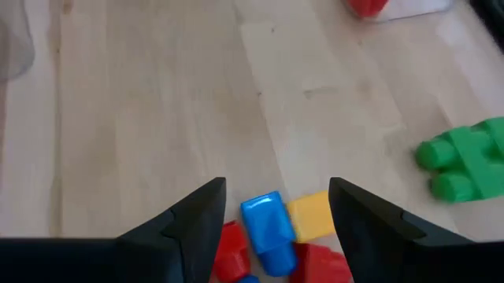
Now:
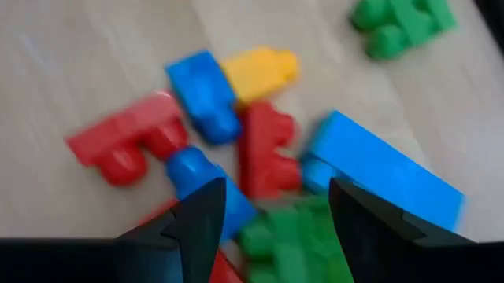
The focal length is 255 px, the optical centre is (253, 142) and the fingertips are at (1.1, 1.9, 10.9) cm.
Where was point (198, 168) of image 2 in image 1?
out of view
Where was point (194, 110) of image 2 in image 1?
[259, 244]
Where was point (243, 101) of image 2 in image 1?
[303, 239]
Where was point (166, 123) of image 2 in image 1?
[235, 252]
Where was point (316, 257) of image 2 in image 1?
out of view
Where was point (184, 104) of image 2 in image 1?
[251, 238]
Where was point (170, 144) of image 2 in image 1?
[238, 272]
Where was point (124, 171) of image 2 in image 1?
out of view
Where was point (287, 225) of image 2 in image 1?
out of view
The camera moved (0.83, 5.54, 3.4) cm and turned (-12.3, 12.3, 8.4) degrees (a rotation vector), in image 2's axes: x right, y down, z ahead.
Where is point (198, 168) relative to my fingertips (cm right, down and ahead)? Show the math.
Same point in image 1: out of view, so can't triangulate
Estimated depth ≈ 15.6 cm
Right of the camera = (x - centre x) × depth / focal length = (198 - 253) × 15.6 / 255 = -3.4 cm
Down from the camera = (y - centre y) × depth / focal length = (168 - 142) × 15.6 / 255 = 1.6 cm
From the fingertips = (right, down, depth) - fingertips = (-3.4, 1.6, 15.6) - (1.1, 1.9, 10.9) = (-4.5, -0.3, 4.7) cm
Is that point where the fingertips would close? no
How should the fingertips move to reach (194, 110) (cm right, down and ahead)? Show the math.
Same point in image 1: (259, 244)
Lens distortion: small
Corrected for the turn = (259, 244) rotated by (12.3, -12.3, -8.4) degrees = (215, 188)
Shift in y = 188 - 110 = 78 px
Pixels from centre = 188 - 142 = 46 px
Depth = (focal length × move down - pixels from centre × move ahead) / shift = (255 × 5.54 - 46 × 3.4) / 78 = (1412.7 - 156.4) / 78 = 1256.3 / 78 = 16.1 cm
Right of the camera = (x - centre x) × depth / focal length = (194 - 253) × 16.1 / 255 = -3.7 cm
Down from the camera = (y - centre y) × depth / focal length = (110 - 142) × 16.1 / 255 = -2.0 cm
From the fingertips = (right, down, depth) - fingertips = (-3.7, -2.0, 16.1) - (1.1, 1.9, 10.9) = (-4.8, -3.9, 5.2) cm
Is that point where the fingertips would close? no
